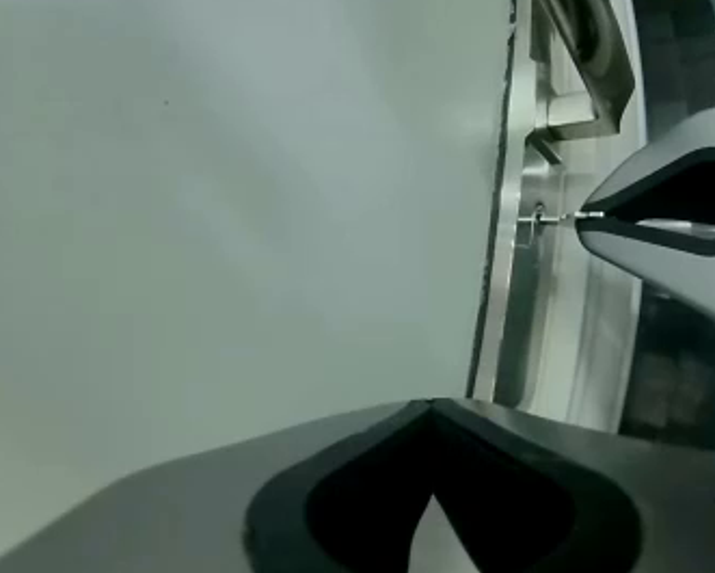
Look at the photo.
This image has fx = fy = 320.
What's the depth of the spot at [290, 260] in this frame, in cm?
The camera is 10cm from the spot at [290, 260].
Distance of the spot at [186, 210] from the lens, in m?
Maybe 0.08m.
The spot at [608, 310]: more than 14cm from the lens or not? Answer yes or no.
yes
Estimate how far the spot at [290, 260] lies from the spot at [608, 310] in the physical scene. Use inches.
About 10in, straight-line.
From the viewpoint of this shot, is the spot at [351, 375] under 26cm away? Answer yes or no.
yes
